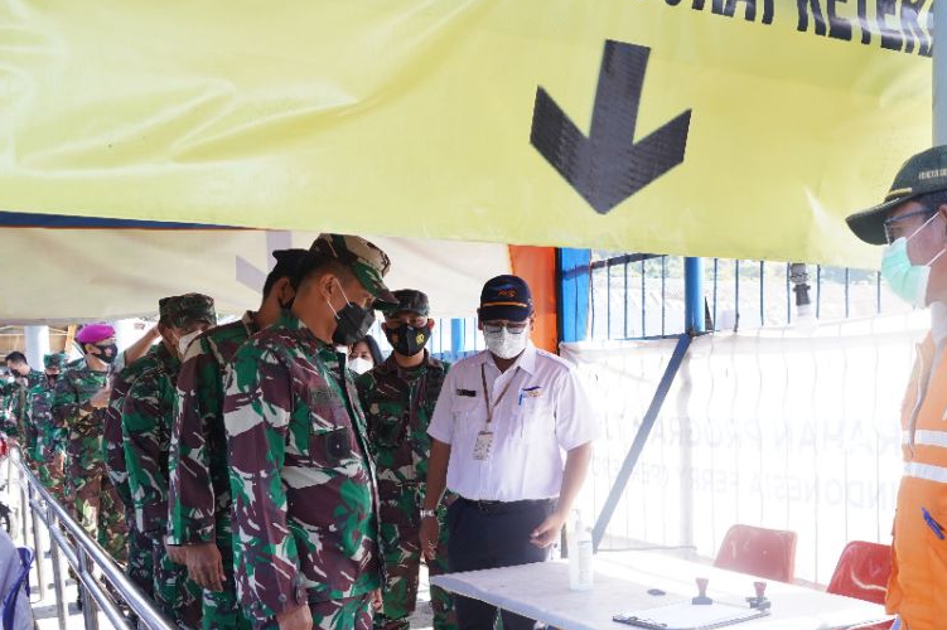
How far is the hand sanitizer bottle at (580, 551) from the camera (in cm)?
326.2
